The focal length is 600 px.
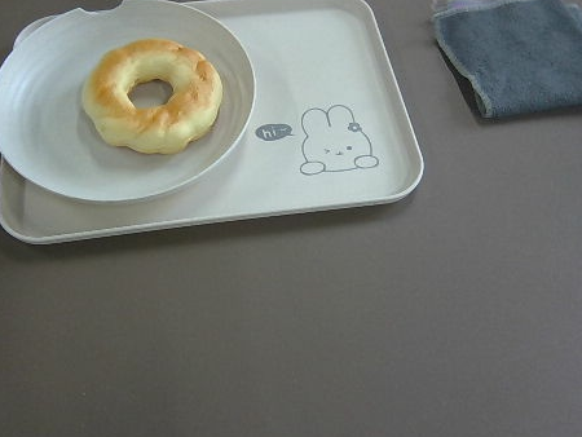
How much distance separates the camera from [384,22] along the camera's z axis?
0.531 metres

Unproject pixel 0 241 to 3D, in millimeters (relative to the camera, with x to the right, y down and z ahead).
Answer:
(-202, 16, 409)

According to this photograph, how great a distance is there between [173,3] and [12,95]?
150 mm

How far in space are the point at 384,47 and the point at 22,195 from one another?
31.1 cm

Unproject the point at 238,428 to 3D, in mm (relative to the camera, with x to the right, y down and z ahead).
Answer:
(-31, 123, 357)

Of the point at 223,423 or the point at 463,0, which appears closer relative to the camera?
the point at 223,423

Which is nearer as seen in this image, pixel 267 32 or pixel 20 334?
pixel 20 334

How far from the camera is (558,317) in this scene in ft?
1.317

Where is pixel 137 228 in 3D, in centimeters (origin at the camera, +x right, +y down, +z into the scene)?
(-10.5, 0.7, 40.7)

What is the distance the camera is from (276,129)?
46.5cm

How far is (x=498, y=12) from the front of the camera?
1.732ft

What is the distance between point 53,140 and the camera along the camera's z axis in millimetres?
446

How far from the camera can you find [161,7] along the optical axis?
49.2 centimetres

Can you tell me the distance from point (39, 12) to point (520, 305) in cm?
46.1

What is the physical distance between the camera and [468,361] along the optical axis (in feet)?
1.260

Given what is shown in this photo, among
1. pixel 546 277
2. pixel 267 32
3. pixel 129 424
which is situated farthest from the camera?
pixel 267 32

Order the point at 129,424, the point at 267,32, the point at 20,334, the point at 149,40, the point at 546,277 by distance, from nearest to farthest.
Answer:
the point at 129,424 < the point at 20,334 < the point at 546,277 < the point at 149,40 < the point at 267,32

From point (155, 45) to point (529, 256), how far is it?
1.035 feet

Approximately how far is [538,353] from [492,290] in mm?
48

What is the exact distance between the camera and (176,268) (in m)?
0.406

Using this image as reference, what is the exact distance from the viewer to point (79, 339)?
37.8 cm

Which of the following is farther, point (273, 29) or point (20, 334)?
point (273, 29)

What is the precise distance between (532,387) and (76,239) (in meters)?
0.307
